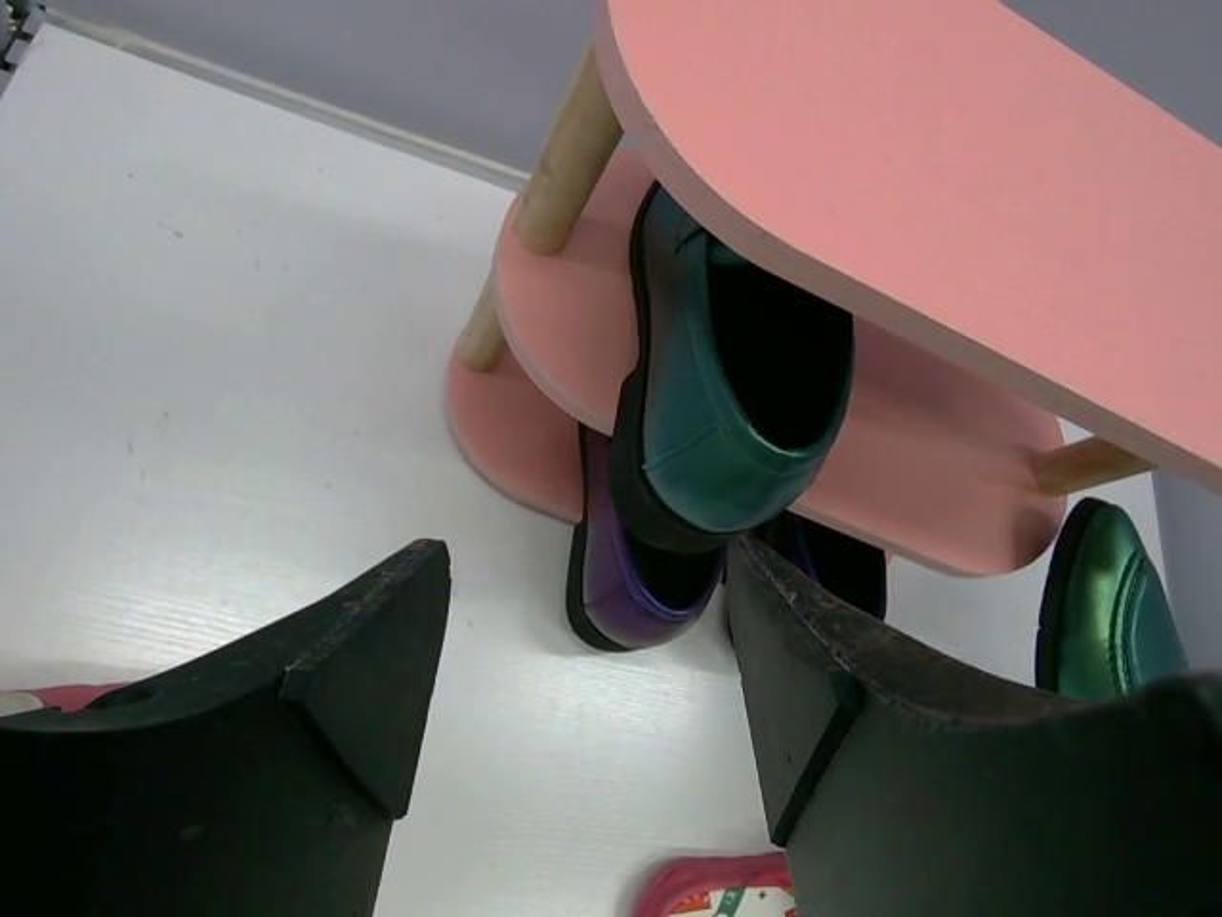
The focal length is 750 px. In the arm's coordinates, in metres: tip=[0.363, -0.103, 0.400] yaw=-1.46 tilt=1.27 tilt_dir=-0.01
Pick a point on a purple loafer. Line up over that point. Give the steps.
Purple loafer: pixel (634, 597)
Spot straight below the gripper: (393, 690)
Error right in the picture ≈ 0.120 m
Error up in the picture ≈ 0.047 m
Picture right, in the arm's axes = (cos(yaw), sin(yaw)) = (cos(-1.46), sin(-1.46)) = (0.111, -0.994)
Picture up, in the arm's axes = (-sin(yaw), cos(yaw)) = (0.994, 0.111)
Move = error right × picture right + error up × picture up = 0.120 × (0.111, -0.994) + 0.047 × (0.994, 0.111) = (0.060, -0.114) m
Target = tip + move = (0.363, -0.103) + (0.060, -0.114) = (0.423, -0.217) m
Length of the move = √(0.060² + (-0.114)²) = 0.129 m
Lined up before moving (within 0.02 m)? 0.129 ≥ 0.02, so no
